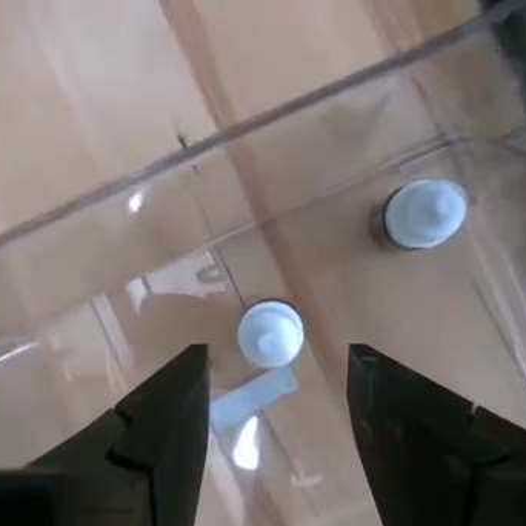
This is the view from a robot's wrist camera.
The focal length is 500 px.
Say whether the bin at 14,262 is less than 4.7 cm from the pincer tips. nope
